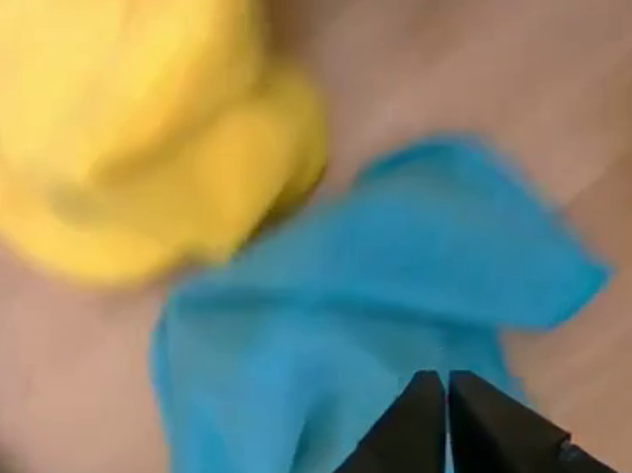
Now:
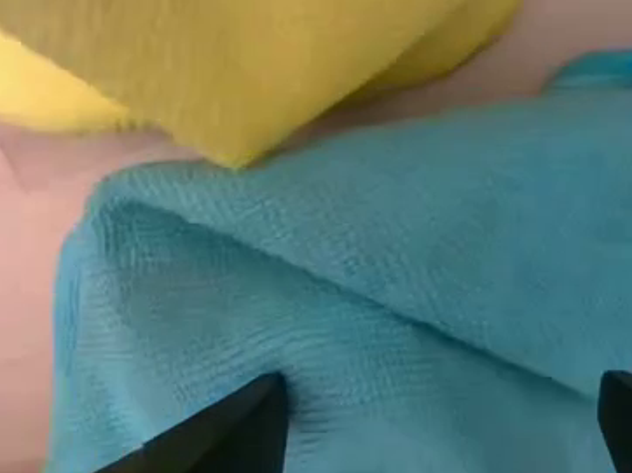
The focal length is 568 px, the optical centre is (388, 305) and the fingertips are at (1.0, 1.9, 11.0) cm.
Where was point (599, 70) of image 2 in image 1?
[374, 164]
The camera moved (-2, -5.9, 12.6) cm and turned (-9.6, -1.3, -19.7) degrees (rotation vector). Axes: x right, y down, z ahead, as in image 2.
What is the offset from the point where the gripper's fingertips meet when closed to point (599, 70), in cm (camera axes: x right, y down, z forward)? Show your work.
Same point in image 1: (374, 164)
Lens distortion: small
Without the rotation = (374, 164) rotated by (9.6, 1.3, 19.7) degrees = (454, 65)
Disparity in x = 454 - 599 = -145 px
Pixels from centre = 454 - 388 = 66 px
Depth = (focal length * move right - pixels from centre * move ahead) / disparity = (568 * (-2) - 66 * 12.6) / (-145) = (-1136 - 831.6) / (-145) = -1967.6 / (-145) = 13.6 cm
Right of the camera = (x - centre x) * depth / focal length = (599 - 388) * 13.6 / 568 = 5.1 cm
Down from the camera = (y - centre y) * depth / focal length = (70 - 305) * 13.6 / 568 = -5.6 cm
From the fingertips = (right, down, depth) - fingertips = (5.1, -5.6, 13.6) - (1.0, 1.9, 11.0) = (4.1, -7.5, 2.6) cm
Would closing now pinch that exact spot? no
